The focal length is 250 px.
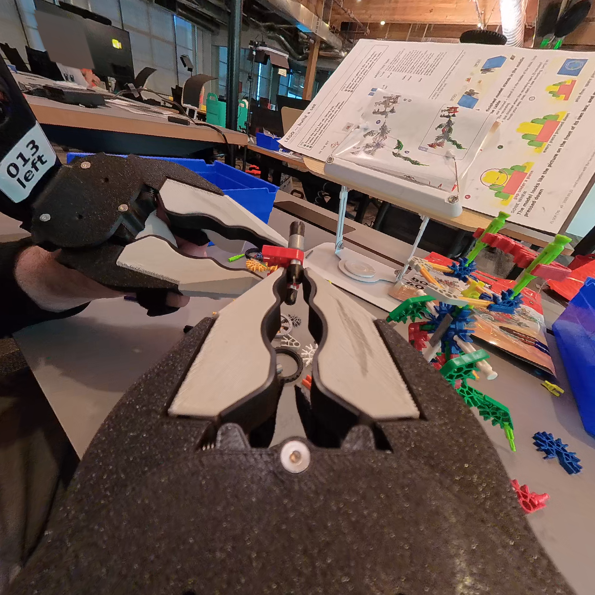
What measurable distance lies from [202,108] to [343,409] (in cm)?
379.2

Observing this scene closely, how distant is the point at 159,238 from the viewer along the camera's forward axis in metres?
0.161

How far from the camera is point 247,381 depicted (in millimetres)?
71

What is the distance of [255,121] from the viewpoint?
259.4 cm

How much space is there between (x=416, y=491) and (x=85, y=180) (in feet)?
0.742

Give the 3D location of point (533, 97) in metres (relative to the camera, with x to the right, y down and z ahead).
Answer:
(0.326, -0.276, 0.345)

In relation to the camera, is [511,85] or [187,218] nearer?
[187,218]

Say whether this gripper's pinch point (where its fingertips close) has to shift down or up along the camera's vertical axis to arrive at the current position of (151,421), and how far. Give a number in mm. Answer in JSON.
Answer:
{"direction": "down", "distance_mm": 45}

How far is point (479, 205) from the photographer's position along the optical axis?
0.322m

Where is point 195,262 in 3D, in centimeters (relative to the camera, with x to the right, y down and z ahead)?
(-6.5, -2.2, 15.8)

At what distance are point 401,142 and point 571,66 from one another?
0.233 meters

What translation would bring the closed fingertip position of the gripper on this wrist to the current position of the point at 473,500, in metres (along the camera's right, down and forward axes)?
(0.034, 0.054, -0.104)

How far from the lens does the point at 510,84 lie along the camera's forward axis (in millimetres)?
361

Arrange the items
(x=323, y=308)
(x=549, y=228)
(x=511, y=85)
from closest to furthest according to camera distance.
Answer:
(x=323, y=308), (x=549, y=228), (x=511, y=85)

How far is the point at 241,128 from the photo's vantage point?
226.6cm

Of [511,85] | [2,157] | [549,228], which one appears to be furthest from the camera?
[511,85]

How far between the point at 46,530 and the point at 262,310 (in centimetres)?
35.1

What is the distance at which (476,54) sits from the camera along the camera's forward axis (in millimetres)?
396

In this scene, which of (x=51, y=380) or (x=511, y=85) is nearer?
(x=51, y=380)

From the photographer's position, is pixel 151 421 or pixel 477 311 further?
pixel 477 311

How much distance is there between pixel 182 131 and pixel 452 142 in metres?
0.711

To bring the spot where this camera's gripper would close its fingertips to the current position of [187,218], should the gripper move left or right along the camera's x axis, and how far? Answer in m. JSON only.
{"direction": "left", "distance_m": 0.075}

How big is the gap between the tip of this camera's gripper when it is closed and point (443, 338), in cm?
11.7

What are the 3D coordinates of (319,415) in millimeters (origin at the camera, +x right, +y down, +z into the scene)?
(7, 36, 76)

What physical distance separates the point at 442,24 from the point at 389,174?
727.8 cm

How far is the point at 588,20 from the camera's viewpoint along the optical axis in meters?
3.811

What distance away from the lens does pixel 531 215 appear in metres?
0.298
